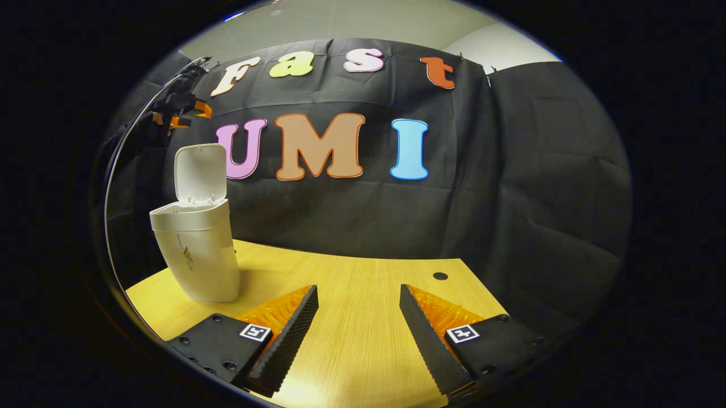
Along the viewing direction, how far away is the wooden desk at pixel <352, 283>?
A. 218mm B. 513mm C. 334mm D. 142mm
B. 513mm

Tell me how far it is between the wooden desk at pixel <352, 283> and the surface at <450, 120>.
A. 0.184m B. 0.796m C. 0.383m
B. 0.796m

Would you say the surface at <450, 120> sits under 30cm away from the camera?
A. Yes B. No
B. No

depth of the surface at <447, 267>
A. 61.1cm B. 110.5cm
A. 61.1cm

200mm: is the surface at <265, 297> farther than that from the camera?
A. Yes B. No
A. Yes

